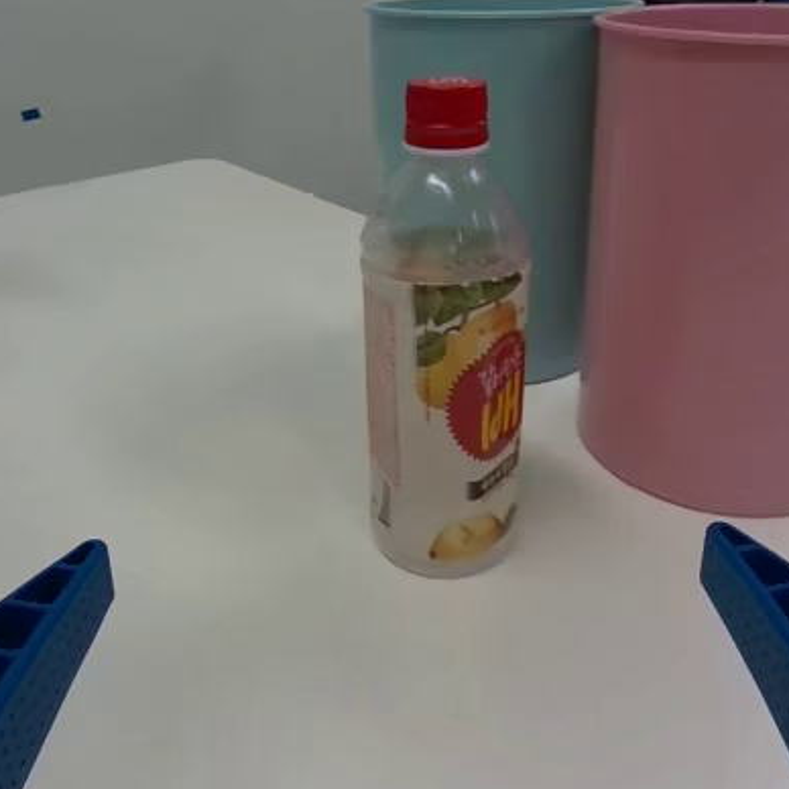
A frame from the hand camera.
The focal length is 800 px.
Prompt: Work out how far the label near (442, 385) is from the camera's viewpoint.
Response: I'd estimate 0.312 m.

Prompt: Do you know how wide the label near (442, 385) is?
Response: 0.064 m or so.

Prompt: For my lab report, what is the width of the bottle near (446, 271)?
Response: Roughly 0.064 m.

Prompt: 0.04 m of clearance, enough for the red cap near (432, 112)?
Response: Yes

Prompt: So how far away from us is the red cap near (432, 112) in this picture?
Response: Close to 0.284 m.

